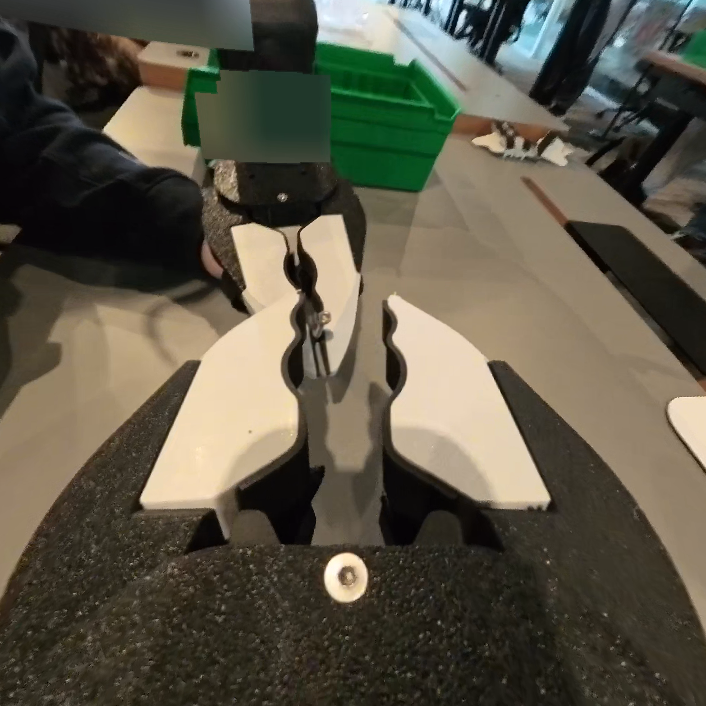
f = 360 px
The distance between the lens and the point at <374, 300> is thirty-two centimetres.
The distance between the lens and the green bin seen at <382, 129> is thirty-eight centimetres.
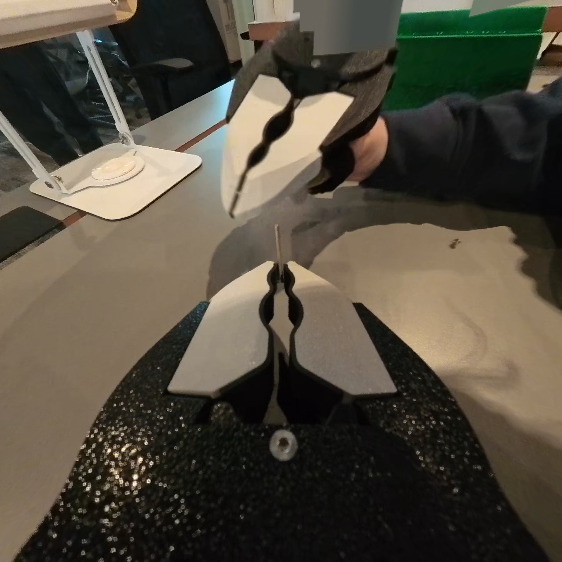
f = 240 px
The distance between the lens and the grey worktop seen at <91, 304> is twenty-one centimetres.
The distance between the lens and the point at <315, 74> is fourteen centimetres.
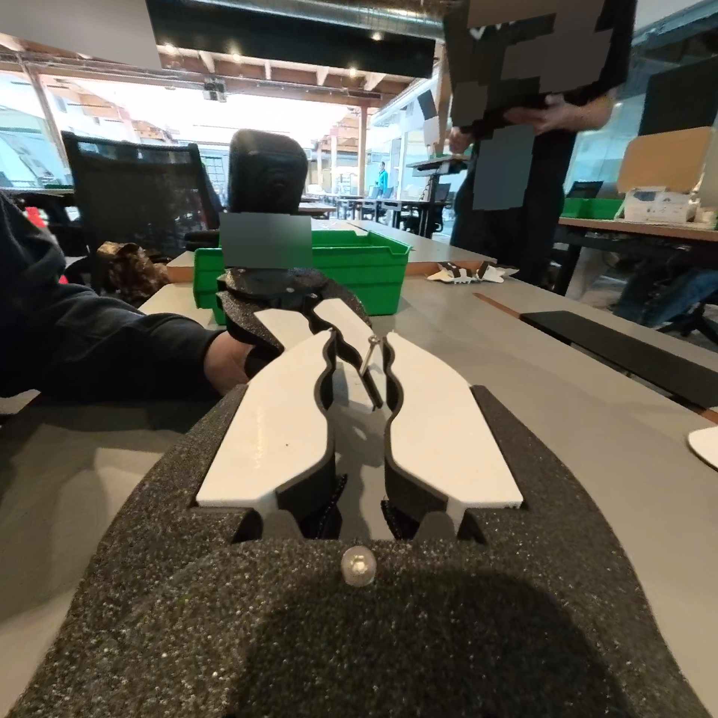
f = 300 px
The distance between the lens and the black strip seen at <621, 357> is thirty-seven centimetres.
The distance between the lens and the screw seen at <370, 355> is fifteen centimetres.
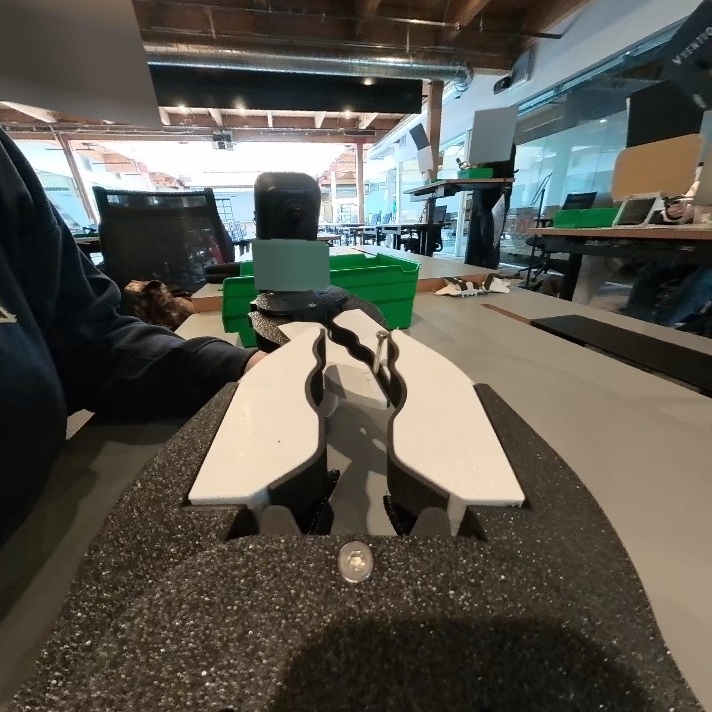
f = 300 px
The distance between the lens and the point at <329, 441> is twenty-five centimetres.
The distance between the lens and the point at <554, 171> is four hundred forty-two centimetres.
